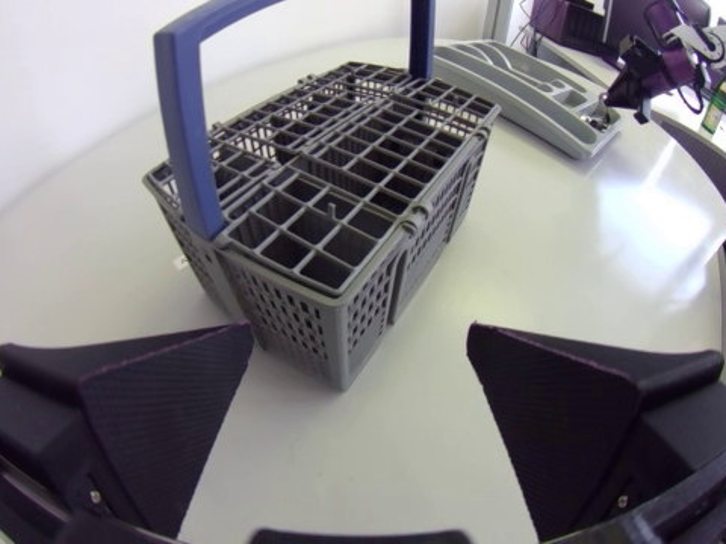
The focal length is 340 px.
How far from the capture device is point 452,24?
97.2 centimetres

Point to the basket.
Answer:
(328,197)

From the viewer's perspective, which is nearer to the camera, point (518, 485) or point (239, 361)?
point (239, 361)

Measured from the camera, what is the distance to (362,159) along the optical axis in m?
0.174

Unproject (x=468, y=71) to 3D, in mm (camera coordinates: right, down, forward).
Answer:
(166, -309, 450)

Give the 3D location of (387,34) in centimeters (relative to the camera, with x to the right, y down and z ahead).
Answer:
(7.3, -66.5, 79.2)

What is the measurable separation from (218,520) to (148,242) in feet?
0.849

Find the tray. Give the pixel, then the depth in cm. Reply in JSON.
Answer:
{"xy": [518, 83], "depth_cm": 46.8}

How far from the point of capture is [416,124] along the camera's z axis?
0.198 metres

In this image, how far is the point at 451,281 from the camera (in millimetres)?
276

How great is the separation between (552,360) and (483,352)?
36 mm

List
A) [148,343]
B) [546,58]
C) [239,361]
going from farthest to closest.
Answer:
1. [546,58]
2. [239,361]
3. [148,343]

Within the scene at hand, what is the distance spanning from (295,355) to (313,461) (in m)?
0.069

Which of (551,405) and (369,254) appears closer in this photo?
(551,405)

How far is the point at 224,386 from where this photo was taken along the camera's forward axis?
0.089 metres

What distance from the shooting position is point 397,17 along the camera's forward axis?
771mm

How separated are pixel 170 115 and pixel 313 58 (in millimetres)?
648

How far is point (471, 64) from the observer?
514mm

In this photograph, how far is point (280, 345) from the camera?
8.00 inches
